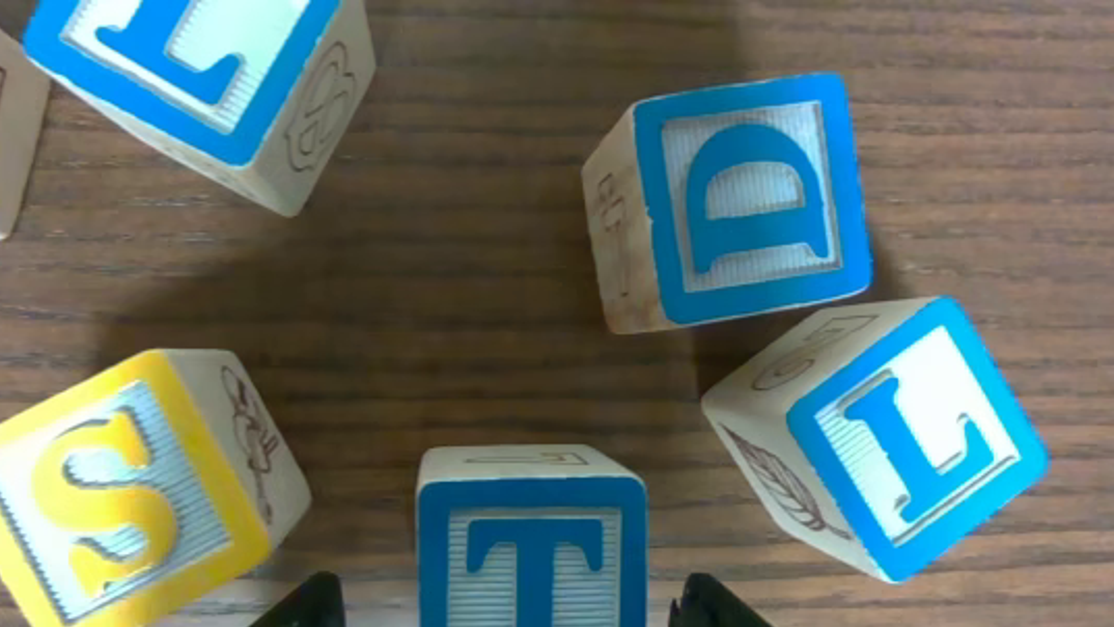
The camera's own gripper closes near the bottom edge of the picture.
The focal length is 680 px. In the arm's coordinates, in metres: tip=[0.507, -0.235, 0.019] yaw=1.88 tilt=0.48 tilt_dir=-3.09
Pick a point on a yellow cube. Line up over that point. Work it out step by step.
Yellow cube: at (133, 491)
Where the gripper would land: (497, 613)
Offset right in the image ≈ -0.045 m
Offset up in the image ≈ 0.019 m
Image right, in the arm's axes = (cos(yaw), sin(yaw)) = (cos(1.88), sin(1.88)) = (-0.304, 0.953)
Image up, in the arm's axes = (-sin(yaw), cos(yaw)) = (-0.953, -0.304)
Move = offset right × image right + offset up × image up = -0.045 × (-0.304, 0.953) + 0.019 × (-0.953, -0.304) = (-0.004, -0.049) m
Goal = tip + move = (0.507, -0.235) + (-0.004, -0.049) = (0.503, -0.284) m
Distance to move = √((-0.004)² + (-0.049)²) = 0.049 m
Already lined up (within 0.02 m)? 0.049 ≥ 0.02, so no
